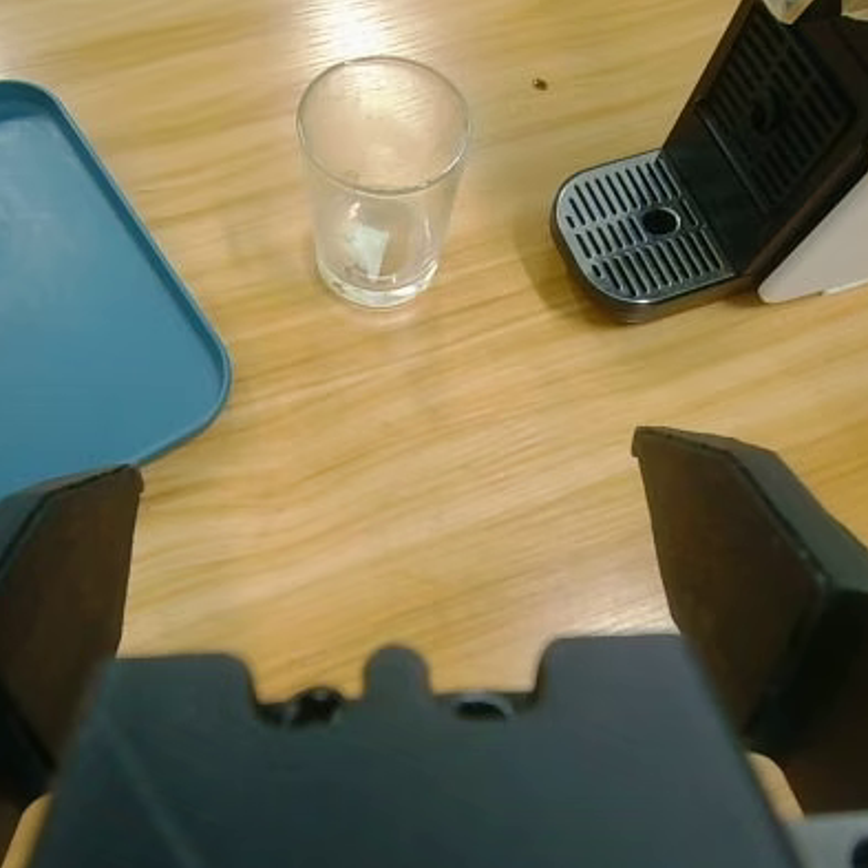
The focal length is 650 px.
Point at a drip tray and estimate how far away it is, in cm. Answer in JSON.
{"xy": [630, 230], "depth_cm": 32.9}
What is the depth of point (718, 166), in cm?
31.4
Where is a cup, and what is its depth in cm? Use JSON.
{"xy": [385, 120], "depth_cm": 30.4}
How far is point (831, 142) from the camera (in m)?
0.26
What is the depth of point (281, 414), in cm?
32.1
